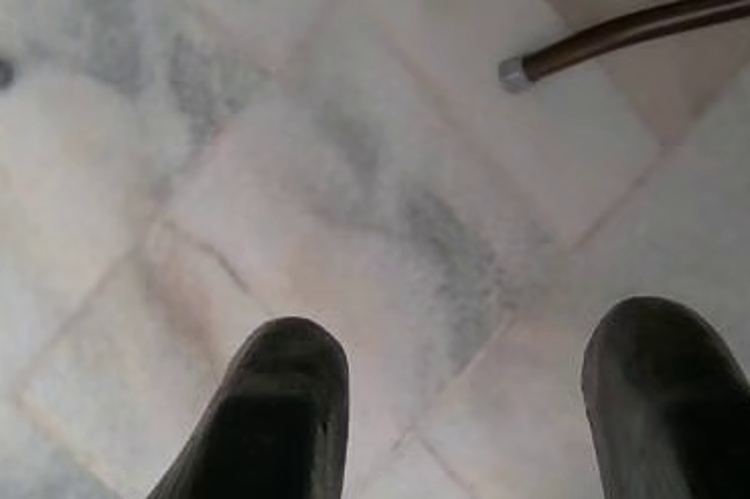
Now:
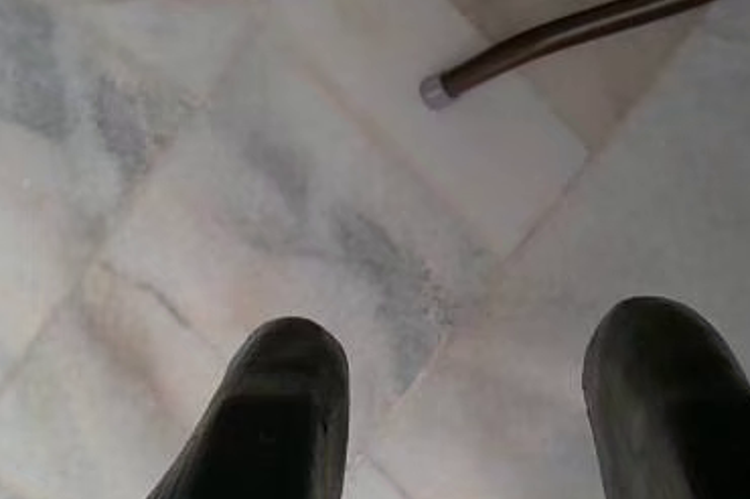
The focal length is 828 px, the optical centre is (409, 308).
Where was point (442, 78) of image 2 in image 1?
[523, 61]
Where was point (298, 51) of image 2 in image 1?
[378, 25]
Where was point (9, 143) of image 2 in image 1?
[81, 95]
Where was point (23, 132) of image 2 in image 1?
[96, 86]
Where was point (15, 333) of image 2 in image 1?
[73, 285]
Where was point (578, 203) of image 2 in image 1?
[648, 198]
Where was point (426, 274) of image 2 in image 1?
[490, 257]
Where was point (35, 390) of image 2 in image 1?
[90, 343]
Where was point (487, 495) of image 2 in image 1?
[536, 482]
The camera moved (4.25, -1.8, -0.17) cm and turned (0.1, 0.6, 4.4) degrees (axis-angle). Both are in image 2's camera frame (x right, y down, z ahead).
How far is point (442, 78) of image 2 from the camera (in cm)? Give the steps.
In image 1: (523, 61)
Lens distortion: small
Without the rotation = (523, 61) rotated by (-0.1, -0.6, -4.4) degrees = (495, 55)
Shift in x = 495 - 442 = 53 px
Pixels from centre = 495 - 409 = 86 px
Depth = (focal length * move right - pixels from centre * move ahead) / shift = (828 * 4.25 - 86 * (-0.17)) / 53 = (3519 - (-14.62)) / 53 = 3533.62 / 53 = 66.7 cm
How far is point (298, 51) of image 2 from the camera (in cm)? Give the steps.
In image 1: (378, 25)
Lens distortion: small
Without the rotation = (378, 25) rotated by (-0.1, -0.6, -4.4) degrees = (348, 30)
Shift in x = 348 - 298 = 50 px
Pixels from centre = 348 - 409 = -61 px
Depth = (focal length * move right - pixels from centre * move ahead) / shift = (828 * 4.25 - (-61) * (-0.17)) / 50 = (3519 - 10.37) / 50 = 3508.63 / 50 = 70.2 cm
